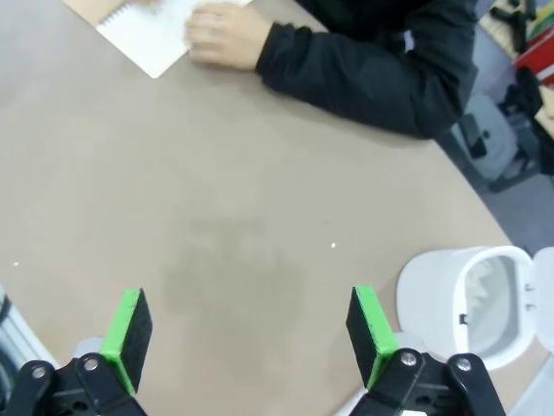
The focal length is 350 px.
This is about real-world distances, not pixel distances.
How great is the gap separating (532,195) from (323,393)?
1.740m

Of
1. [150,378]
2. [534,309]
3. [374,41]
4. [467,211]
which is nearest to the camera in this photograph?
[534,309]

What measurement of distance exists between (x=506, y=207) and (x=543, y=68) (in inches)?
31.34

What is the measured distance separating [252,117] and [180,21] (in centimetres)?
18.9

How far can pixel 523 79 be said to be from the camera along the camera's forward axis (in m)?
1.076

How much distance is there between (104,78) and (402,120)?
408 mm

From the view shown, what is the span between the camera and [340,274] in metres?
0.438

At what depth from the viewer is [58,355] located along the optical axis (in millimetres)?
379

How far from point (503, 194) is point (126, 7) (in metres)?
1.722

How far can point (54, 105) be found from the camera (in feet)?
1.375

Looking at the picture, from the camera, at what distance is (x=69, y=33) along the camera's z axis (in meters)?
0.434

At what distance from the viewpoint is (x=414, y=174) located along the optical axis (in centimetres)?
46.9

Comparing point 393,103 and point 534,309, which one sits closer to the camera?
point 534,309

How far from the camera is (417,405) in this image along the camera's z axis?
3.52 inches

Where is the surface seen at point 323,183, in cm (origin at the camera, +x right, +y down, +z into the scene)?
(5.9, -3.1, 45.0)

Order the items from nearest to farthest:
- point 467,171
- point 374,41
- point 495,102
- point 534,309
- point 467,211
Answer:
point 534,309, point 467,211, point 374,41, point 467,171, point 495,102

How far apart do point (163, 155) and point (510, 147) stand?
45.48 inches

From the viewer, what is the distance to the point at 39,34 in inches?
16.84

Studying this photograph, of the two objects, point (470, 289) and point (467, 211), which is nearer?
point (470, 289)

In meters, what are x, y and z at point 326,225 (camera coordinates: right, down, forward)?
(0.062, 0.022, 0.444)

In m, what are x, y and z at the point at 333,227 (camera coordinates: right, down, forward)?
(0.071, 0.025, 0.444)

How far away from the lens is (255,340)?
1.362 feet
